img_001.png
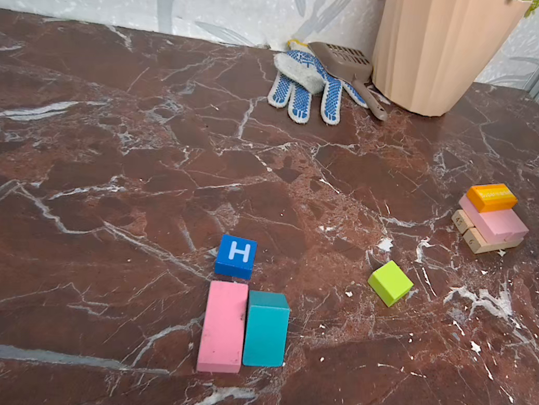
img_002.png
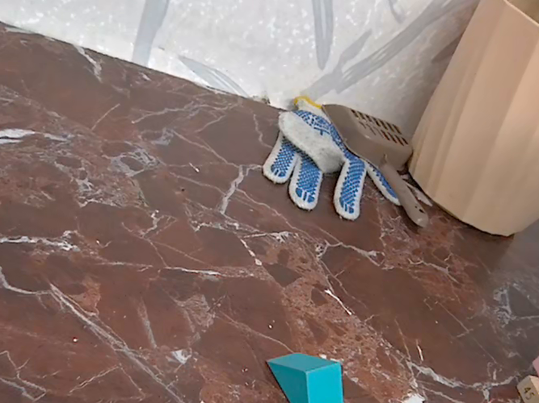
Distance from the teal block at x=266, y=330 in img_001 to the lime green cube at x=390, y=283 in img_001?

Approximately 123 millimetres.

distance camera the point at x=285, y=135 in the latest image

Approximately 574 millimetres.

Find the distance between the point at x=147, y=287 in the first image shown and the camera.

Approximately 286 millimetres.

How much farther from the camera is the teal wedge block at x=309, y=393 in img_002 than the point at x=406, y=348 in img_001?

43 millimetres.

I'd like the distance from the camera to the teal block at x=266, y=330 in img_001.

Approximately 257 millimetres.

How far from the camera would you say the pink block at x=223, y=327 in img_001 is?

Approximately 258 millimetres.

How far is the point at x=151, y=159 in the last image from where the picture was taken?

Approximately 474 millimetres.

